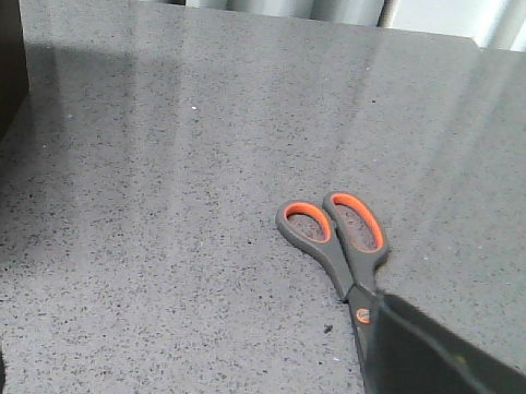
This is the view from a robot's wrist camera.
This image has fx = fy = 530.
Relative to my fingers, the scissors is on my right.
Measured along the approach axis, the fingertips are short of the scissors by 231 millimetres.
